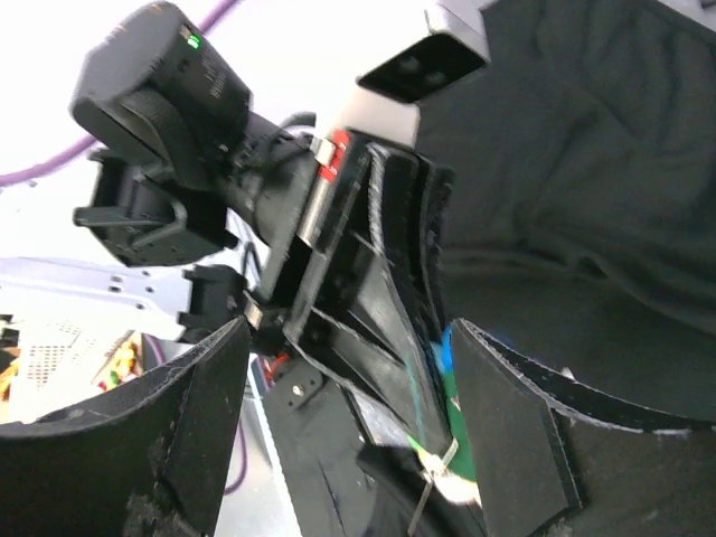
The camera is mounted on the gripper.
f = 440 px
Please report the distance between the lens and the surface at (696, 209).
Answer:
About 30.3 cm.
Between the surface at (450, 82) and the surface at (488, 497), which is nearer the lens?
Answer:
The surface at (488, 497).
I want to know how far the surface at (650, 142) is from the camera.
Answer:
About 33.5 cm.
What depth would a depth sensor at the camera report for the surface at (258, 404)?
Answer:
About 55.1 cm.
Roughly how much farther back than the surface at (208, 178) is the surface at (47, 351)?
Answer:
About 75.9 cm.
Could you tell me how far apart the surface at (258, 404) and the surface at (208, 178) really are?
Answer:
About 39.1 cm.
Length of the straight line joining the surface at (47, 351) and the surface at (696, 209)?
Answer:
About 118.7 cm.
